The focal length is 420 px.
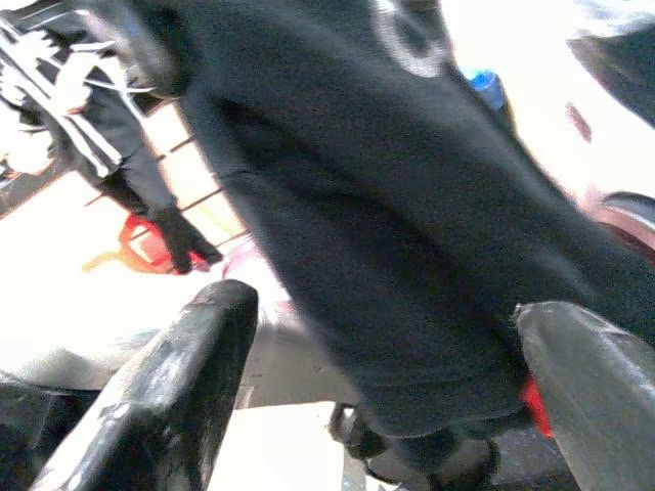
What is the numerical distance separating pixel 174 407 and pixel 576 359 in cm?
6.9

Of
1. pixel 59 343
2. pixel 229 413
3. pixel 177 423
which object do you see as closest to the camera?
pixel 177 423

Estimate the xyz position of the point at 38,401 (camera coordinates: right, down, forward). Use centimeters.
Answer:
(-14.2, 7.8, 20.2)

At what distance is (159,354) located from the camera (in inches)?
2.55

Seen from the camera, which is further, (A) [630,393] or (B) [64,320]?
(B) [64,320]

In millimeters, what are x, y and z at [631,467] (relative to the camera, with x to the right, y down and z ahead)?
(49, 36, 67)

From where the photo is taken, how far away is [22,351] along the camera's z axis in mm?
204

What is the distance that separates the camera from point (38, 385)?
0.20m

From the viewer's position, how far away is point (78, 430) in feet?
0.18

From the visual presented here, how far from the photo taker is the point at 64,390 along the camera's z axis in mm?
210

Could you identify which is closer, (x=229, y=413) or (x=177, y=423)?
(x=177, y=423)

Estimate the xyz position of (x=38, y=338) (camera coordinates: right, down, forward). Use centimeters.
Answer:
(-14.8, 4.9, 21.0)

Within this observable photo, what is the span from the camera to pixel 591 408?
72 mm

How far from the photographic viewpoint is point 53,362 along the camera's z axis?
20.9 cm

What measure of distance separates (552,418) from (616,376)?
1.00 inches

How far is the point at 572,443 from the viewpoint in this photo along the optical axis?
0.08m

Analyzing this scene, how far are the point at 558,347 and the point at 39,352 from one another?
232 millimetres

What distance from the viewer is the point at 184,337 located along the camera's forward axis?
0.07 meters

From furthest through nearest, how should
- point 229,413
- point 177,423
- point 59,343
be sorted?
point 59,343, point 229,413, point 177,423

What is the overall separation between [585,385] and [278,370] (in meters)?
0.22

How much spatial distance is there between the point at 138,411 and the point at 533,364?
8.1 centimetres

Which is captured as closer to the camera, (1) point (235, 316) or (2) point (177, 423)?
(2) point (177, 423)

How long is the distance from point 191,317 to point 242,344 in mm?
16
